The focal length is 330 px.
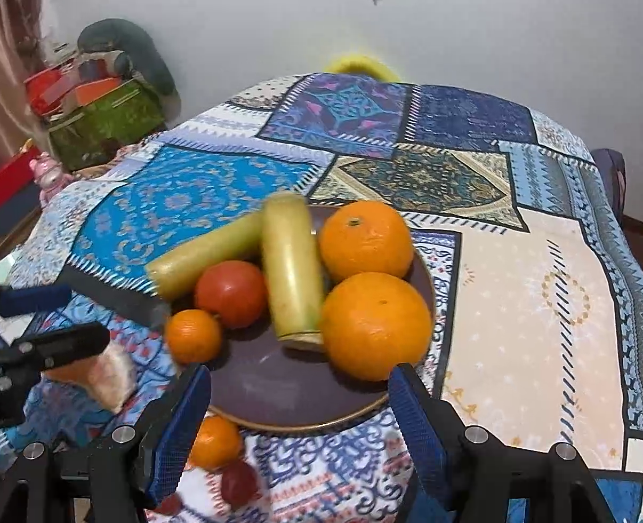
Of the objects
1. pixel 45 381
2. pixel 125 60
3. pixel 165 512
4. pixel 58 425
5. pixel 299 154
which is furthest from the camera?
pixel 125 60

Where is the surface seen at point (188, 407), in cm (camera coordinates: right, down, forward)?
(-4.0, 4.4, 8.7)

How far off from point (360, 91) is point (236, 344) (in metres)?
0.496

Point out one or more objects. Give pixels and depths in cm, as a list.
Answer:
- dark red fruit (238,483): 14.3 cm

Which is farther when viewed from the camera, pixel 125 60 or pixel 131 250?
pixel 125 60

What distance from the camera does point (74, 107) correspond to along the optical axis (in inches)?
40.12

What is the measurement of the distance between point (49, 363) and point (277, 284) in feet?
0.470

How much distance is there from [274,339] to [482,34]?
1304mm

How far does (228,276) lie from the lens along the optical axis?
0.694ft

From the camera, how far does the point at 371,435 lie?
17.3cm

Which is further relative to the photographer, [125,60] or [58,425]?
[125,60]

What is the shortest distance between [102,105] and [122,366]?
143.6 centimetres

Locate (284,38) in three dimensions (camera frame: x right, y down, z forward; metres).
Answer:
(-0.129, -0.923, 1.130)

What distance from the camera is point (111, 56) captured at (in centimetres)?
108.3

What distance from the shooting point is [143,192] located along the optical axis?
1.164 ft

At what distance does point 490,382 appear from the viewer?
0.193m

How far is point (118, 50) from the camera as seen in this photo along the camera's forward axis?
108.5 cm

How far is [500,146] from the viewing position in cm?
41.6
